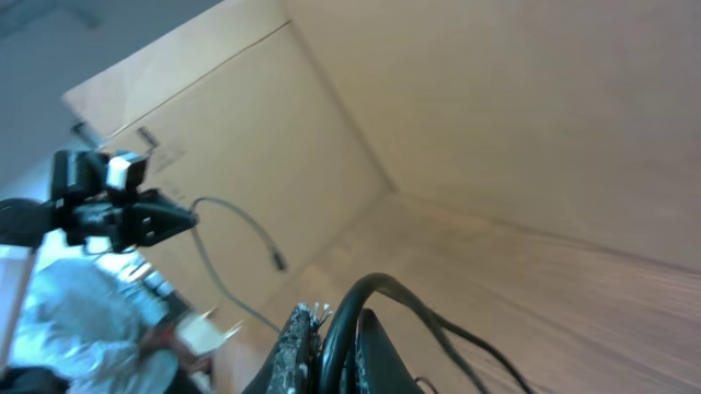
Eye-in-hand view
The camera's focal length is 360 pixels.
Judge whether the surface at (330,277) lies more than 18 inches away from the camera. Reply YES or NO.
YES.

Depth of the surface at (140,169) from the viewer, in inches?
The camera is 19 inches from the surface at (140,169).

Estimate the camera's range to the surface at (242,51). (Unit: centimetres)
The camera is 107 centimetres from the surface at (242,51).

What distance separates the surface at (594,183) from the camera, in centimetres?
I'd estimate 50 centimetres.

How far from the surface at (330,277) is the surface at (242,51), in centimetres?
Around 74 centimetres, point to point.

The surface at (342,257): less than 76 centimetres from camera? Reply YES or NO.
NO.

